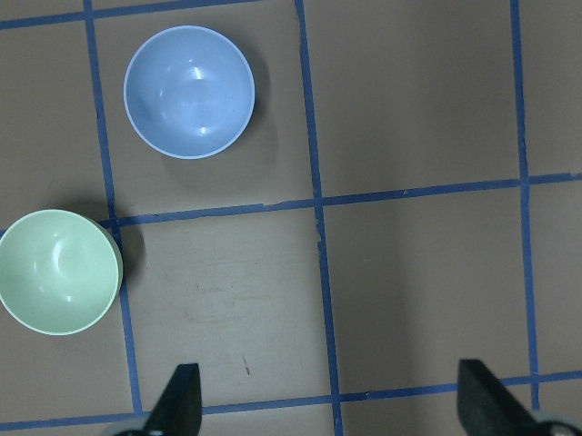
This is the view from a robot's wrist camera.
required lateral move for the green bowl located at (60,272) ... left
fingertip advance needed to reach the green bowl located at (60,272) (millimetres) ... 330
